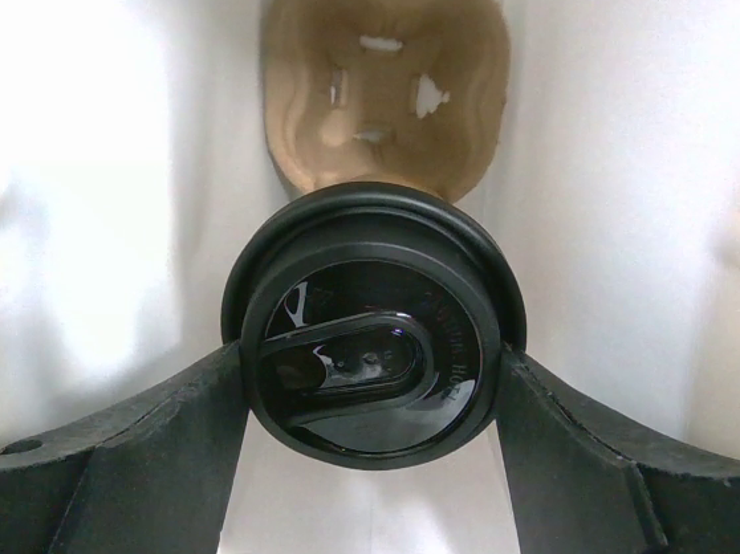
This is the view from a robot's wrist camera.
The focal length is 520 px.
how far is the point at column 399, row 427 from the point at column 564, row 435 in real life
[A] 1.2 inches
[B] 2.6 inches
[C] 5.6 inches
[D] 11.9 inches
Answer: B
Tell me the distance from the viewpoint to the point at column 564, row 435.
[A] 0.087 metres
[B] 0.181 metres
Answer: A
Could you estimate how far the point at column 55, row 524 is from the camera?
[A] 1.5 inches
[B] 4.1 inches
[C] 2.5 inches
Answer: C
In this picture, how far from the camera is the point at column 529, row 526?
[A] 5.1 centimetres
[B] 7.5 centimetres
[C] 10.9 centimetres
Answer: C
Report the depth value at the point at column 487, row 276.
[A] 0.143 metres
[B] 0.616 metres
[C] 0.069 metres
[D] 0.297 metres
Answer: A
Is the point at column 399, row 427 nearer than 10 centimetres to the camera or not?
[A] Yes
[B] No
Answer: B
